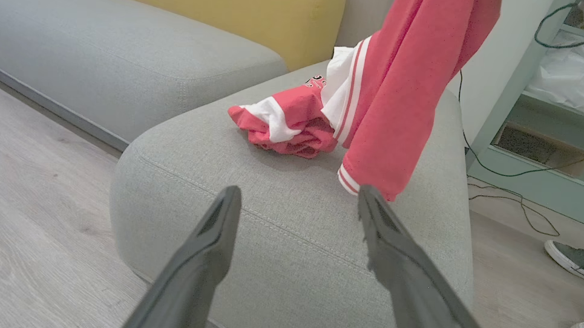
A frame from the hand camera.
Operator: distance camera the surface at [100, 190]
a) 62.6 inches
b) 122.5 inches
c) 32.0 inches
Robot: c)
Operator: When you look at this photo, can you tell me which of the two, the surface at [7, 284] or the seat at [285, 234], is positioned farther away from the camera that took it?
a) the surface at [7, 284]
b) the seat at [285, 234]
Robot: a)
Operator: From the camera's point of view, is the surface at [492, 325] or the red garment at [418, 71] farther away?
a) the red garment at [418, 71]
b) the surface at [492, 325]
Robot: b)
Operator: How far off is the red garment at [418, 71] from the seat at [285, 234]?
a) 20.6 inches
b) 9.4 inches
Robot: b)
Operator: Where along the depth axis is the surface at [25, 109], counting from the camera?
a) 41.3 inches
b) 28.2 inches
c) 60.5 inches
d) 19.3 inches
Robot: a)
